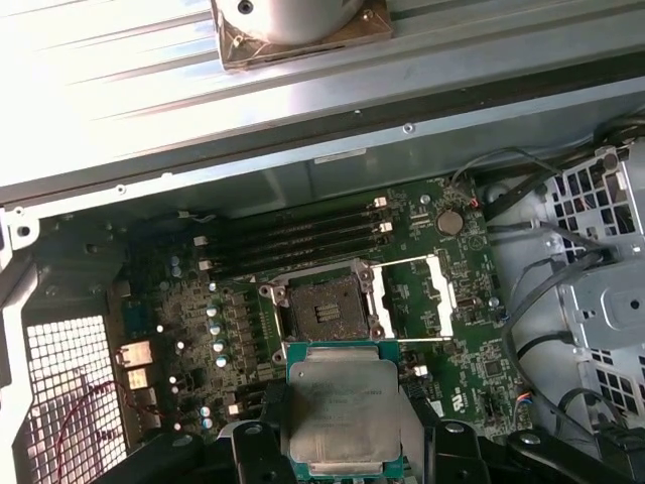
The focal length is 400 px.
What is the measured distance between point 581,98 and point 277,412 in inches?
7.56

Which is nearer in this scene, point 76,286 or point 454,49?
point 76,286

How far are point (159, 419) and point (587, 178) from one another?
1.216 ft

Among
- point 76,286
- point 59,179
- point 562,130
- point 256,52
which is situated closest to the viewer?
point 59,179

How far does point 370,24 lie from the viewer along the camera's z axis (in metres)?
0.359

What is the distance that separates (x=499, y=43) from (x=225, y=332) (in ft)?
1.162

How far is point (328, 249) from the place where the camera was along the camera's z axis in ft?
1.085

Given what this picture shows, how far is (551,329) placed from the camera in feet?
1.096

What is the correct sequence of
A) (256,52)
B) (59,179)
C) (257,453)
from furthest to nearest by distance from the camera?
(256,52) > (59,179) > (257,453)

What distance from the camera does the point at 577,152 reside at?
313 mm

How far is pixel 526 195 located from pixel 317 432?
0.952 ft

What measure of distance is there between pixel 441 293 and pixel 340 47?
0.788ft

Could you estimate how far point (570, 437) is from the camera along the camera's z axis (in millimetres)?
315

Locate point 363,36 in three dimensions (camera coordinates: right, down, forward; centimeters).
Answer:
(3.9, -19.0, 36.0)

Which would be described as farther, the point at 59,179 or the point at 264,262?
the point at 264,262

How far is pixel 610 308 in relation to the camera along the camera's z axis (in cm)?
24.3

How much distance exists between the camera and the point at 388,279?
12.95 inches

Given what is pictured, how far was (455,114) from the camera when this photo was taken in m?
0.186

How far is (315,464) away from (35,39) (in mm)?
445

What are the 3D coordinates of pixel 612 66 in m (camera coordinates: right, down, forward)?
(0.138, -0.085, 0.186)

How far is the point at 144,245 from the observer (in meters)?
0.335

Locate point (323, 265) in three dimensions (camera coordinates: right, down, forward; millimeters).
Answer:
(2, 16, 330)

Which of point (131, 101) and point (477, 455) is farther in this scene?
point (131, 101)
